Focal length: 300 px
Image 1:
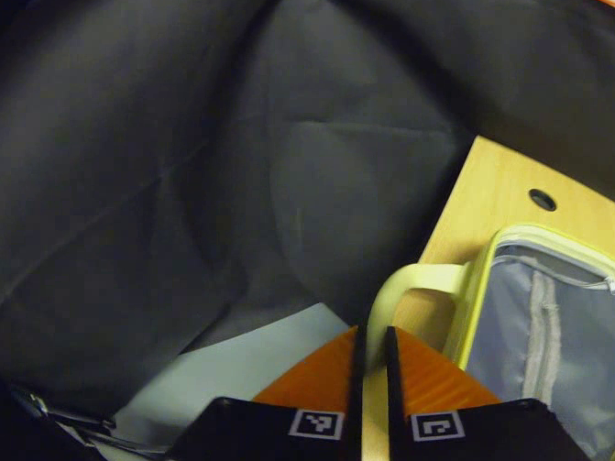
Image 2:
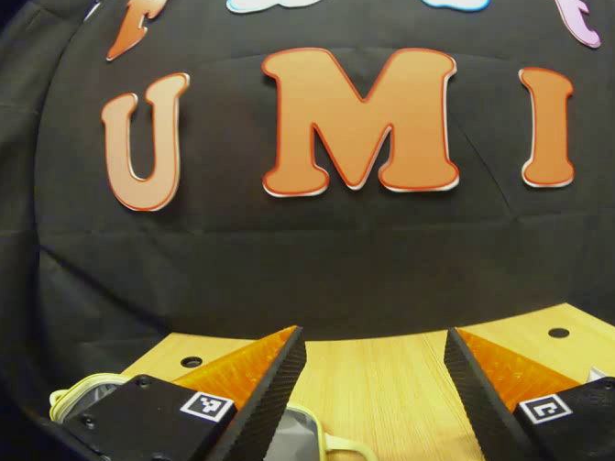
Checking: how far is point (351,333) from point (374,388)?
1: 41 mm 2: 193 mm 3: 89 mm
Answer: 2
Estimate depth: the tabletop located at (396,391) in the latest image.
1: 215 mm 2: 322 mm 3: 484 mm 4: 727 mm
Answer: 3
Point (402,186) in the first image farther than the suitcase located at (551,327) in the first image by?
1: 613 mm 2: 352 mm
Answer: 2
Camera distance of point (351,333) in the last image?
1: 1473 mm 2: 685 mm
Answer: 2
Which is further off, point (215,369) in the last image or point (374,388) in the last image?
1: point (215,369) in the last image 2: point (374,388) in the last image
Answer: 2
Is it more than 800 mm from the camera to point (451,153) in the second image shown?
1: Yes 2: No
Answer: 2
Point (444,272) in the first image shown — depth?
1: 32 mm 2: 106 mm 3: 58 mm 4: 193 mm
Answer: 4
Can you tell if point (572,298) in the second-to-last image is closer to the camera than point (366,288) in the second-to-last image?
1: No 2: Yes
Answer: 2
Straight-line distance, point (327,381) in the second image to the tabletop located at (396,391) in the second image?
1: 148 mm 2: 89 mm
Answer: 1
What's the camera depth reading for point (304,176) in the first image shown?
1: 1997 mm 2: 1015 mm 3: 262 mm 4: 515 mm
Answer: 4
